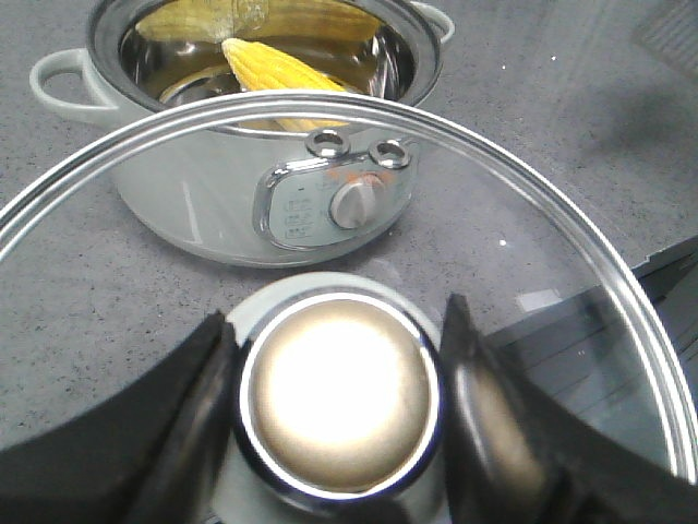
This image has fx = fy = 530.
Depth of the surface at 19,271 from the viewer?
Answer: 37.9 centimetres
So how far away from us is the surface at 567,50 in this picture?
Answer: 69.8 centimetres
Let me know whether the surface at 442,360 is farther from the camera than 8 centimetres. Write 1 for yes and 0 for no.
Answer: 1
Which object, the surface at 394,167 or the surface at 465,116, has more distance to the camera?
Answer: The surface at 465,116
Any idea how far the surface at 465,116 is from the surface at 442,360?
Answer: 49.7 centimetres
